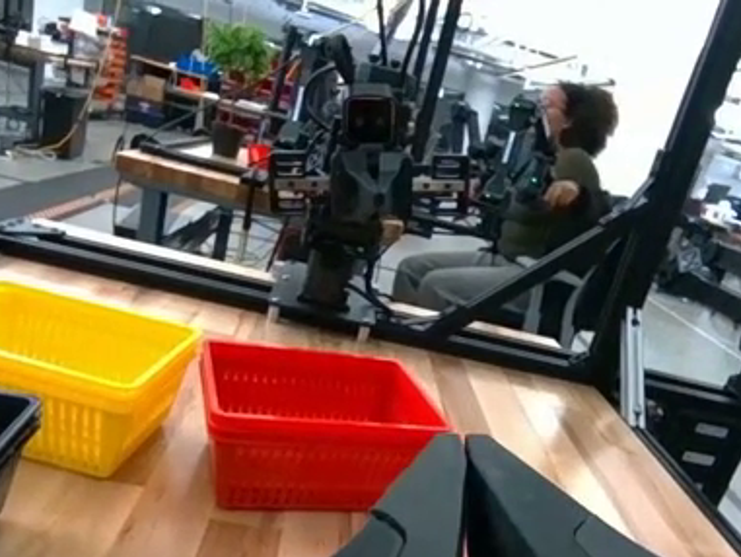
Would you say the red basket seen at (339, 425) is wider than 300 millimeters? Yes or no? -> no
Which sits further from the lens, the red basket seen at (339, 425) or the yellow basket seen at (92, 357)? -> yellow basket
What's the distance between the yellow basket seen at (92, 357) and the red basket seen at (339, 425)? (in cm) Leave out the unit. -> 21.6
